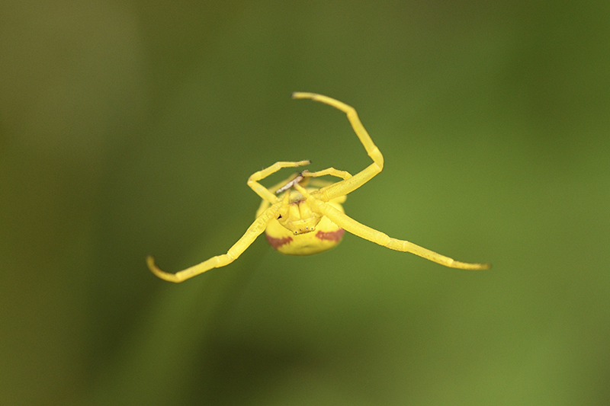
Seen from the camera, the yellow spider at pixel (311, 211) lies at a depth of 1.6 in.
